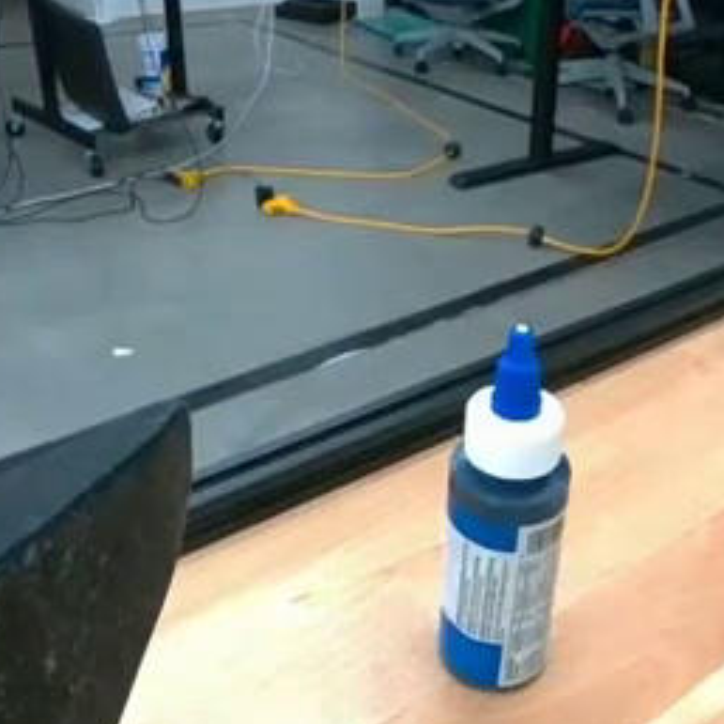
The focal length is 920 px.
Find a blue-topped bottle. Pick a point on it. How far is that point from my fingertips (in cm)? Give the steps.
Where the fingertips would meet: pixel (504, 448), depth ≈ 11.0 cm
Blue-topped bottle: pixel (502, 519), depth ≈ 24.8 cm
Ahead = object depth - fingertip depth = 24.8 - 11.0 = 13.8 cm
Right of the fingertips ≈ 1.3 cm
Down from the fingertips ≈ 4.4 cm
Total distance = √(ahead² + right² + down²) = √(13.8² + 1.3² + 4.4²) = 14.5 cm
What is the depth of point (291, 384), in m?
1.884
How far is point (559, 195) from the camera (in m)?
2.899
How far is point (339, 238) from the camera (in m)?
2.546
